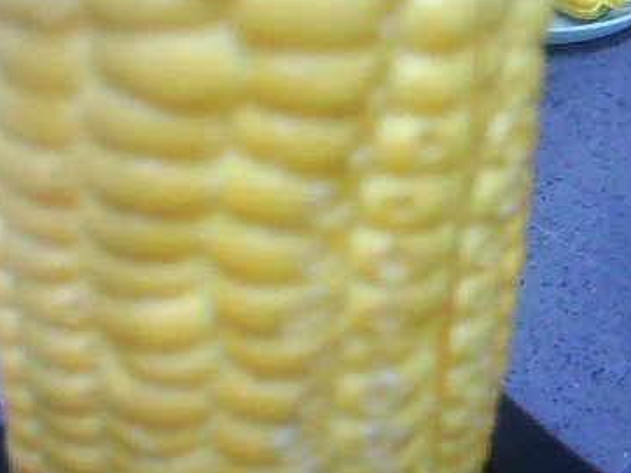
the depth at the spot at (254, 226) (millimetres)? 63 mm
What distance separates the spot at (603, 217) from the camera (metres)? 0.481 m
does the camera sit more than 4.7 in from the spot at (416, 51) no
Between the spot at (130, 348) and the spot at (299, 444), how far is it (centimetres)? 1.6 cm
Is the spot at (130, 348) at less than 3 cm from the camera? no
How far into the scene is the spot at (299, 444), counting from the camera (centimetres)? 7.3 cm
